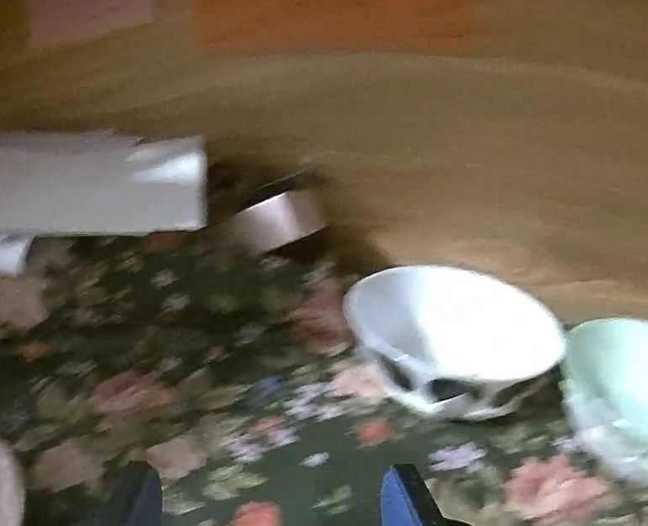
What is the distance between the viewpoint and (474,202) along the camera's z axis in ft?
1.241

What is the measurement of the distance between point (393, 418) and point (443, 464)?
0.045 metres

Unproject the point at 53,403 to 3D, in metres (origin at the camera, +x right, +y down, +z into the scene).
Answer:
(-0.190, 0.095, 0.321)

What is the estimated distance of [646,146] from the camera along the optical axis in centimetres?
31.2

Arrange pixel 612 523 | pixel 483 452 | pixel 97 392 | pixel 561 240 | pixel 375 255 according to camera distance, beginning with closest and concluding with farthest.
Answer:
pixel 612 523, pixel 483 452, pixel 97 392, pixel 561 240, pixel 375 255

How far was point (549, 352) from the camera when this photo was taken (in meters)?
0.305

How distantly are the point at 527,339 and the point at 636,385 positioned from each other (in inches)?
3.59

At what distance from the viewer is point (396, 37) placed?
1.110 feet

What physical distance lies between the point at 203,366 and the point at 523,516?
0.765ft

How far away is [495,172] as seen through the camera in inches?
14.27

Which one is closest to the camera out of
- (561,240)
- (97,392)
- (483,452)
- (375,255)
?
(483,452)

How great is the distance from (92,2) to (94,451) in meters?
0.366

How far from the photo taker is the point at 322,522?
0.241 m

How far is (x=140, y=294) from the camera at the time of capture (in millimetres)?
340

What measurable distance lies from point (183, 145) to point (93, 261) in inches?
4.18

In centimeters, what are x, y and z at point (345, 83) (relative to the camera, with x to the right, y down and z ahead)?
(1.8, -13.2, 36.6)

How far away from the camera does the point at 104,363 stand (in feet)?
1.173

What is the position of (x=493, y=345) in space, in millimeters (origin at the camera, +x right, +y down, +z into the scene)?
(123, 56, 359)

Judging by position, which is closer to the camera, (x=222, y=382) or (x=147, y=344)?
(x=222, y=382)

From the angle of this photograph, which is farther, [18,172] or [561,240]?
[561,240]

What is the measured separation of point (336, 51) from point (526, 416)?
0.914ft

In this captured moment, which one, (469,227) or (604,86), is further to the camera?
(469,227)

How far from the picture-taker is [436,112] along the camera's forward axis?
35.6 centimetres
